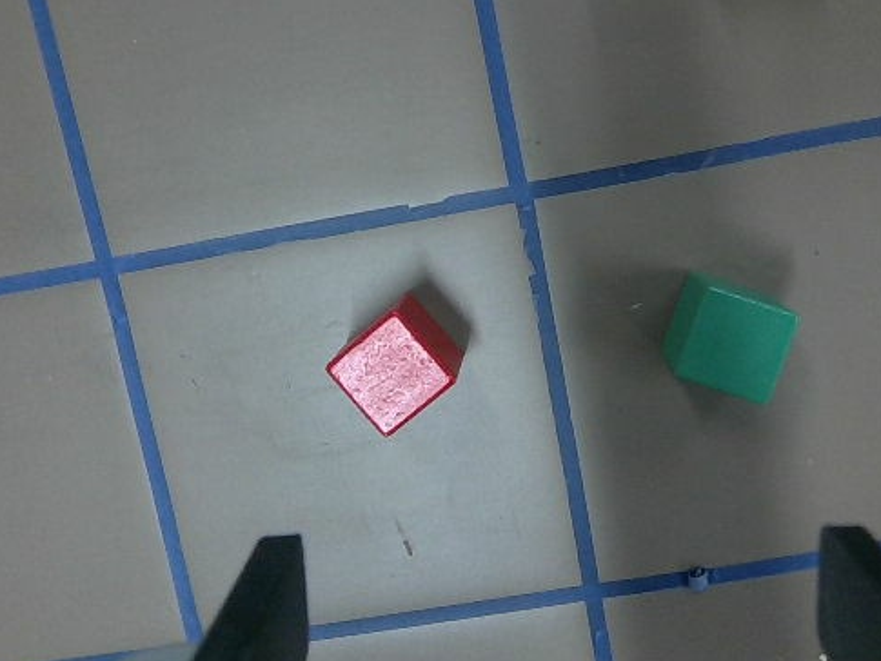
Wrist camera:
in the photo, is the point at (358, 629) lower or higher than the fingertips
lower
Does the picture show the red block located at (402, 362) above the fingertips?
yes
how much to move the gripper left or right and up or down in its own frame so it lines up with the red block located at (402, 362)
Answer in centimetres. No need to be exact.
left by 6; down by 3
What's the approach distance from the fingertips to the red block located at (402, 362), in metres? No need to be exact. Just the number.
0.26
